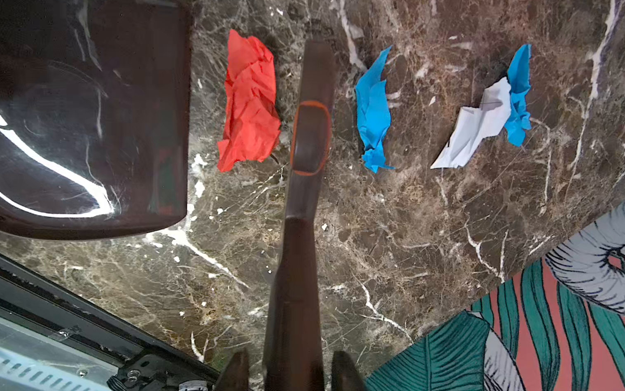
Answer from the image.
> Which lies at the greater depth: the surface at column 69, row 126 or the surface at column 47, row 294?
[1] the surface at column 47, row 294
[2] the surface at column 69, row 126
[1]
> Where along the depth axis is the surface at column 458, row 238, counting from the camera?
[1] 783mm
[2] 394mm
[2]
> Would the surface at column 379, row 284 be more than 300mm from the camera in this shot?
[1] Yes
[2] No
[1]
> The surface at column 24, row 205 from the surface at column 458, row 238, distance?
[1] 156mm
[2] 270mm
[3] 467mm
[3]
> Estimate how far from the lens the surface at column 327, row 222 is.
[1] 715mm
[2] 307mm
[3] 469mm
[2]
